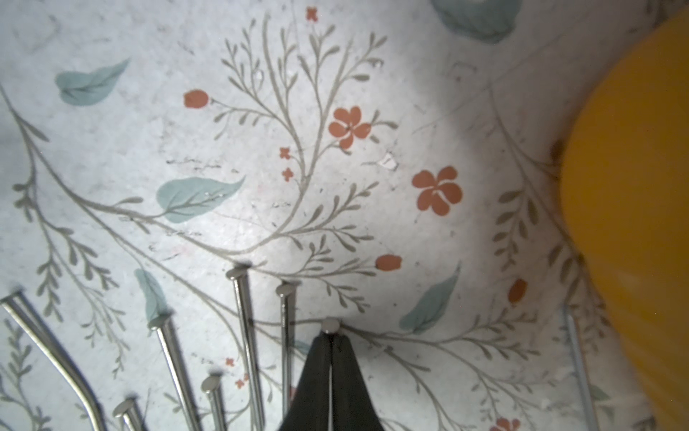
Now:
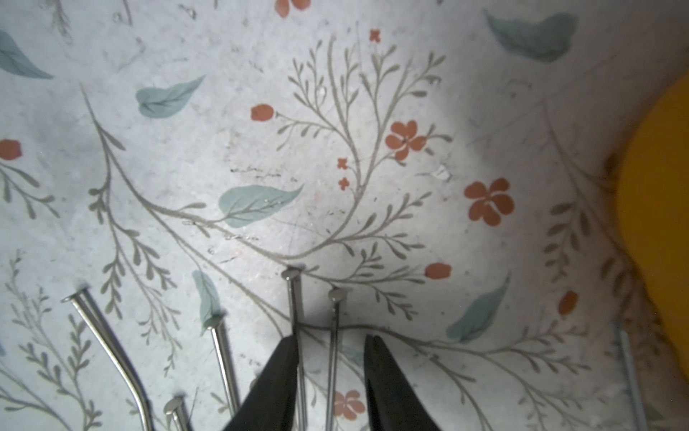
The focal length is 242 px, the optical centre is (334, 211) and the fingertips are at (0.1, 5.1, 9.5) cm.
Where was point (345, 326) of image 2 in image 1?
[296, 321]
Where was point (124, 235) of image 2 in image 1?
[57, 233]
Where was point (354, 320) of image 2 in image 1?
[305, 315]
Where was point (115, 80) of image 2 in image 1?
[30, 63]
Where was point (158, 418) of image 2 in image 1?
[111, 421]
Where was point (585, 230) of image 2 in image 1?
[533, 218]
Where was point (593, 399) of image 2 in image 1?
[543, 382]
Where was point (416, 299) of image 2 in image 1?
[368, 291]
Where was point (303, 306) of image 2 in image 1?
[253, 303]
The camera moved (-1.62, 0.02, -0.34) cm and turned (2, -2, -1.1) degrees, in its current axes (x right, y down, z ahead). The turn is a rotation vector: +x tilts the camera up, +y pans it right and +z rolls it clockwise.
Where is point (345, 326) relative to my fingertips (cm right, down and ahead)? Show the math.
Same point in image 1: (296, 321)
Lens distortion: small
Without the rotation = (296, 321) rotated by (-2, 2, 1.1) degrees = (302, 330)
Shift in x = 302 - 345 = -43 px
Pixels from centre = 302 - 334 = -32 px
Depth = (focal length · move right - pixels from centre · move ahead) / shift = (242 · (-1.62) - (-32) · (-0.34)) / (-43) = (-392.04 - 10.88) / (-43) = -402.92 / (-43) = 9.4 cm
Right of the camera ≈ 0.4 cm
Down from the camera ≈ 4.2 cm
Offset = (right, down, depth) - fingertips = (0.4, 4.2, 9.4) - (0.1, 5.1, 9.5) = (0.3, -0.9, -0.1) cm
Is that point where the fingertips would close? yes
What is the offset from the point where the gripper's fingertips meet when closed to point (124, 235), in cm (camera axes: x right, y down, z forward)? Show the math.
Same point in image 1: (57, 233)
Lens distortion: small
Without the rotation = (57, 233) rotated by (-2, 2, 1.1) degrees = (74, 235)
Shift in x = 74 - 124 = -50 px
Pixels from centre = 74 - 334 = -260 px
Depth = (focal length · move right - pixels from centre · move ahead) / shift = (242 · (-1.62) - (-260) · (-0.34)) / (-50) = (-392.04 - 88.4) / (-50) = -480.44 / (-50) = 9.6 cm
Right of the camera = (x - centre x) · depth / focal length = (124 - 334) · 9.6 / 242 = -8.3 cm
Down from the camera = (y - centre y) · depth / focal length = (235 - 211) · 9.6 / 242 = 1.0 cm
Offset = (right, down, depth) - fingertips = (-8.3, 1.0, 9.6) - (0.1, 5.1, 9.5) = (-8.4, -4.1, 0.1) cm
Is that point where the fingertips would close? no
